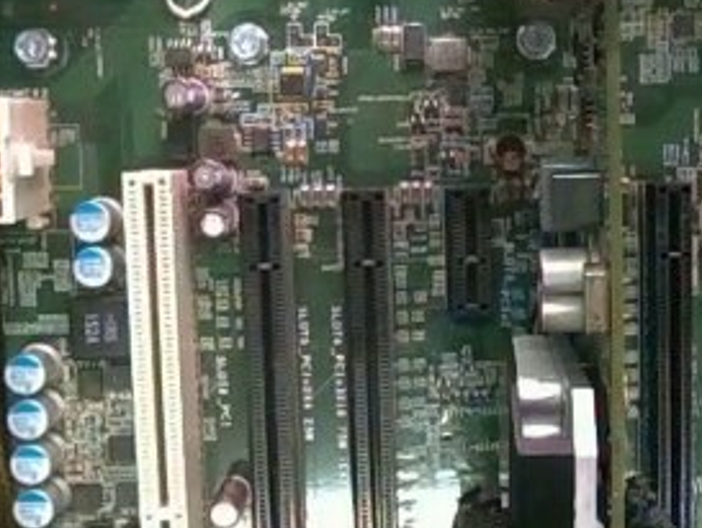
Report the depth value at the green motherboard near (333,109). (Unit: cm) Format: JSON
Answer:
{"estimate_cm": 20.8}
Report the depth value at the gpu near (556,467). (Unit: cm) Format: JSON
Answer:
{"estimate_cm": 13.8}
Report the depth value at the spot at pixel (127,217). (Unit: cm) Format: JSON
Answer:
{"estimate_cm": 20.3}
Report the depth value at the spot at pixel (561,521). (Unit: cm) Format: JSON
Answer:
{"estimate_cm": 13.8}
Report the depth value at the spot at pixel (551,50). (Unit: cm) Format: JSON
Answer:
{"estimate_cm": 20.3}
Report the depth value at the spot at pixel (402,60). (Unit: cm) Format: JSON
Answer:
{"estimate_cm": 20.6}
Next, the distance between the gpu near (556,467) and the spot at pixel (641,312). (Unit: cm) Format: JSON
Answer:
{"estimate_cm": 7.7}
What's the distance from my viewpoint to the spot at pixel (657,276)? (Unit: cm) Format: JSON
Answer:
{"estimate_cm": 20.3}
